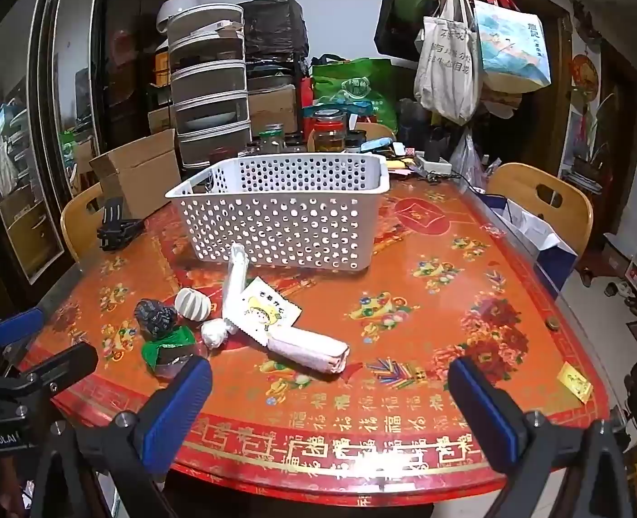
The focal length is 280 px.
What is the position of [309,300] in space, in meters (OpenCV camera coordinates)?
(-0.011, 0.050, 0.340)

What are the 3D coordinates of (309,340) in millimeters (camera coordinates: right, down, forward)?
(-8, 75, 251)

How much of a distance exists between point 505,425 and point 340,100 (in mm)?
1258

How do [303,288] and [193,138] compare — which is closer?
[303,288]

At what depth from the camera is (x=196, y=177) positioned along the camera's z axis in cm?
41.1

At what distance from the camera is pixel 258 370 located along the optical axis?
25.7cm

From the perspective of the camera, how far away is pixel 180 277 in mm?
394

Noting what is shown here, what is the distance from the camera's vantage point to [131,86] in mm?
906

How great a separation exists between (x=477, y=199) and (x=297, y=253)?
522mm

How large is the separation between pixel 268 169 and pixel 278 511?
1.678ft

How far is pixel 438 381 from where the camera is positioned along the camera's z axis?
0.755 ft

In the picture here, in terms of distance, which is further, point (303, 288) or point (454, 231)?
point (454, 231)

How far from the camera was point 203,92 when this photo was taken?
63.9cm

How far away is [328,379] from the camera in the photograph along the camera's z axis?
9.63 inches

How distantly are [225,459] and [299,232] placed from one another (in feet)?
0.845

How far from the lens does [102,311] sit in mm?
330

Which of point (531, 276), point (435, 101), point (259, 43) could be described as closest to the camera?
point (531, 276)

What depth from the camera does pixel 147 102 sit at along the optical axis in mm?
1015

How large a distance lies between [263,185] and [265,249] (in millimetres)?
203

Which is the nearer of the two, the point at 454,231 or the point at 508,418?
the point at 508,418

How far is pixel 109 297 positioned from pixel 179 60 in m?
0.720

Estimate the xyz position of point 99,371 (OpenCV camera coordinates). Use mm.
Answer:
(-272, 131, 242)

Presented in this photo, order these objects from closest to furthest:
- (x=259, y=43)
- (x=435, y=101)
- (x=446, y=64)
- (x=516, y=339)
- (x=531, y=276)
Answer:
(x=516, y=339) < (x=531, y=276) < (x=446, y=64) < (x=435, y=101) < (x=259, y=43)
